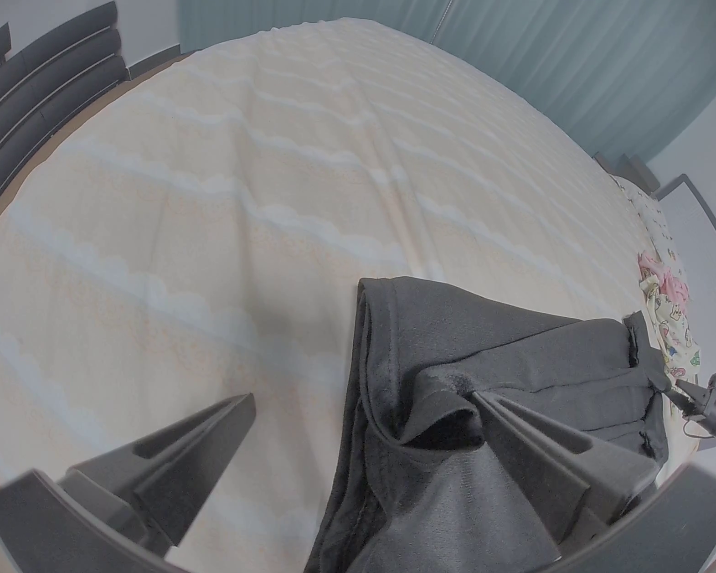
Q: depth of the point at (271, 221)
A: 0.136 m
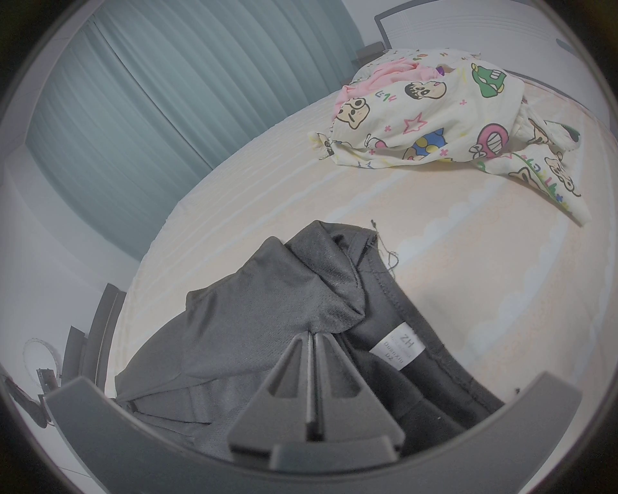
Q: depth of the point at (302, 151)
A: 0.328 m
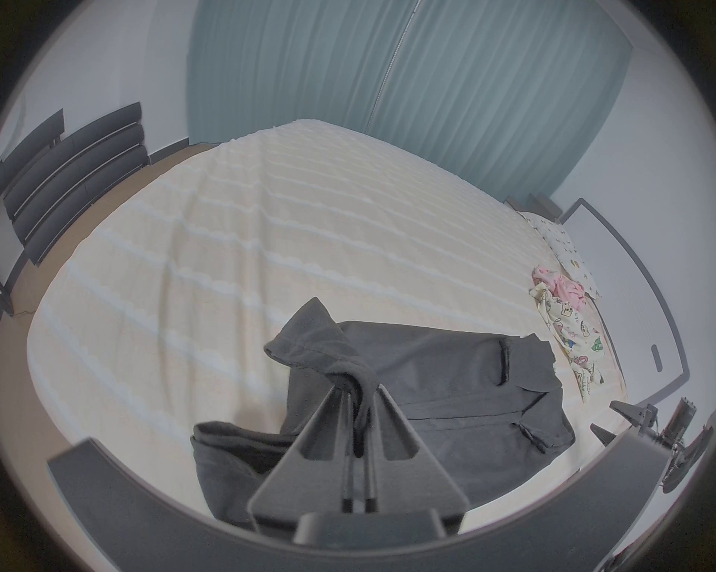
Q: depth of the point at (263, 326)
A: 0.186 m
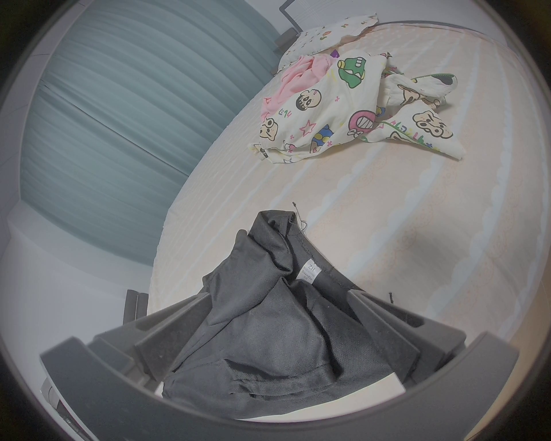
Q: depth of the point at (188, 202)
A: 0.677 m
